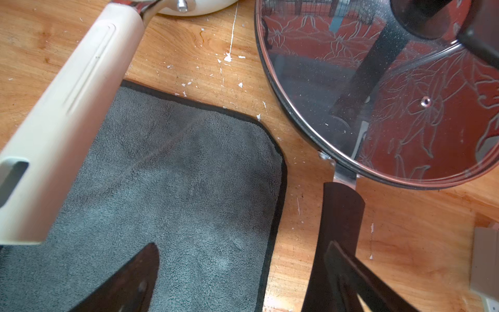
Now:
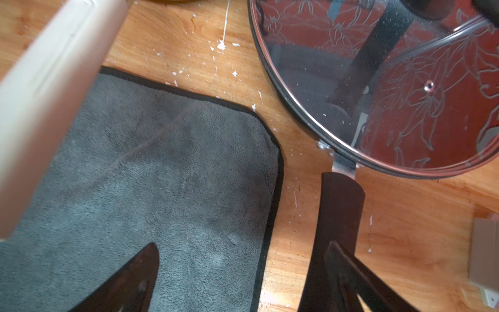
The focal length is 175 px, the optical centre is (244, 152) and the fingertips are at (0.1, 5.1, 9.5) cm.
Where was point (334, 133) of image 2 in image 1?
[335, 145]
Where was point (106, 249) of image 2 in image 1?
[118, 252]
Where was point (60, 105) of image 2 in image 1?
[87, 122]
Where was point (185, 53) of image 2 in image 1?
[194, 65]
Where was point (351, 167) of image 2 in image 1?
[352, 177]
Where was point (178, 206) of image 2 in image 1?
[186, 211]
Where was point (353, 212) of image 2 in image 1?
[353, 220]
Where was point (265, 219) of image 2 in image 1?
[269, 225]
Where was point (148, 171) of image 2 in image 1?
[158, 178]
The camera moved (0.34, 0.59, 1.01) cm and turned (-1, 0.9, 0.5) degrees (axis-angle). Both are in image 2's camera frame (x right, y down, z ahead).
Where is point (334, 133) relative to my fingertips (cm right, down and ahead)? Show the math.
Match in image 1: (335, 145)
Lens distortion: small
Corrected for the turn = (335, 145) rotated by (1, -0.9, -0.5) degrees = (332, 141)
Disparity in y = 141 - 133 = 8 px, too small to triangulate
Depth by eye ≈ 14.1 cm
Right of the camera = (x - centre x) × depth / focal length = (334 - 244) × 14.1 / 175 = 7.3 cm
Down from the camera = (y - centre y) × depth / focal length = (133 - 152) × 14.1 / 175 = -1.5 cm
Offset = (right, down, depth) - fingertips = (7.3, -1.5, 14.1) - (0.1, 5.1, 9.5) = (7.2, -6.6, 4.6) cm
Is that point where the fingertips would close? no
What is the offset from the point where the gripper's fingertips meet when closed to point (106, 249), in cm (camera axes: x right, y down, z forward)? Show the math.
Match in image 1: (118, 252)
Lens distortion: small
Corrected for the turn = (118, 252) rotated by (1, -0.9, -0.5) degrees = (116, 250)
Disparity in x = 116 - 106 = 10 px
Pixels from centre = 116 - 244 = -128 px
Depth = (focal length × move right - pixels from centre × move ahead) / disparity = (175 × 0.34 - (-128) × 1.01) / 10 = (59.5 - (-129.28)) / 10 = 188.78 / 10 = 18.9 cm
Right of the camera ≈ -14.9 cm
Down from the camera ≈ 9.9 cm
Offset = (right, down, depth) - fingertips = (-14.9, 9.9, 18.9) - (0.1, 5.1, 9.5) = (-15.0, 4.8, 9.4) cm
Is that point where the fingertips would close? no
